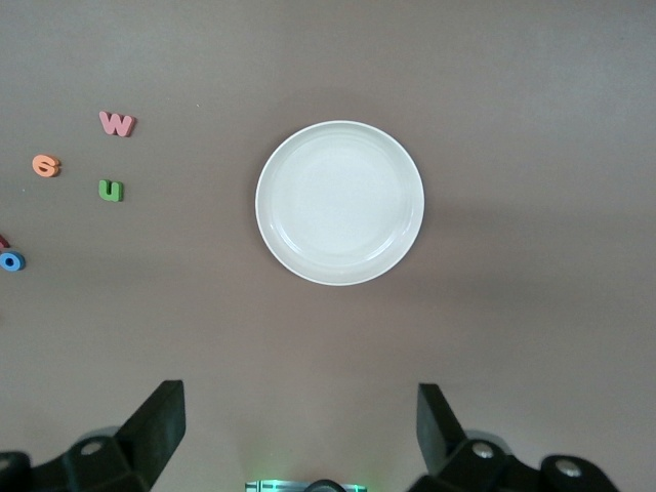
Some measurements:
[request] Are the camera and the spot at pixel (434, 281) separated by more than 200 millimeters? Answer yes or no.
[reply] Yes.
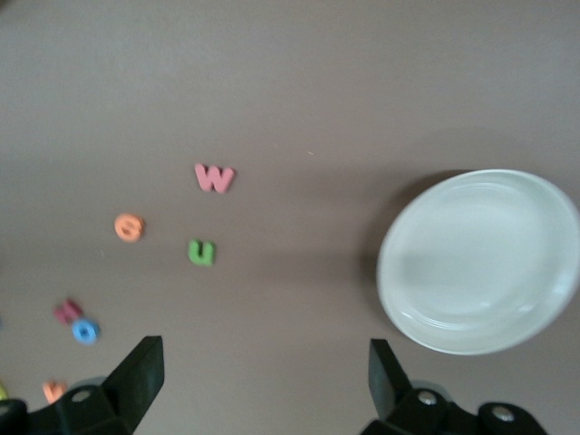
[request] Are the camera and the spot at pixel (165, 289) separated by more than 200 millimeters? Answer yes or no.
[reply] Yes.
